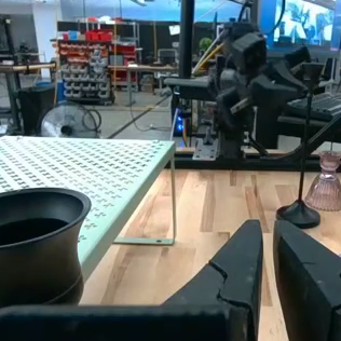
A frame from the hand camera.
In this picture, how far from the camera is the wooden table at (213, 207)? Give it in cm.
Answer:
55.5
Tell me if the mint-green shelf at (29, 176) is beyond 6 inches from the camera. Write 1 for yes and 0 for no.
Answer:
1
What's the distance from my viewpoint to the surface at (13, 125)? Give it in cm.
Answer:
373.4
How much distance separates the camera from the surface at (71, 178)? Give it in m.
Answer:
0.328
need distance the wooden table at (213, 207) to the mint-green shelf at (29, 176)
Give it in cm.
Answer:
29.5
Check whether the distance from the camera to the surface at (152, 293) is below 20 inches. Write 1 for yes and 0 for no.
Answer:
1
